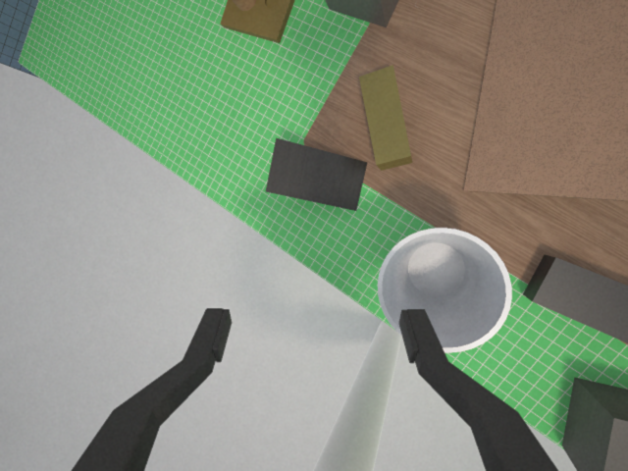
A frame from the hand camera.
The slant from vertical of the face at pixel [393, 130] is 90 degrees.
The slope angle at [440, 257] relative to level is 0 degrees.
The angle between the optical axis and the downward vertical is 19 degrees.
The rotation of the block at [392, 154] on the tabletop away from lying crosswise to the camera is 79 degrees.
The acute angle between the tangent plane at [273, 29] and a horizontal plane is 1 degree.
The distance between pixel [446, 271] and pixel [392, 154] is 12 centimetres.
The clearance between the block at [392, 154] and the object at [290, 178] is 1 centimetre.
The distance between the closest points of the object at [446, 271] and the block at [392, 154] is 7 centimetres.
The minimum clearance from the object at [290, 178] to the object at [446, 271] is 7 centimetres.
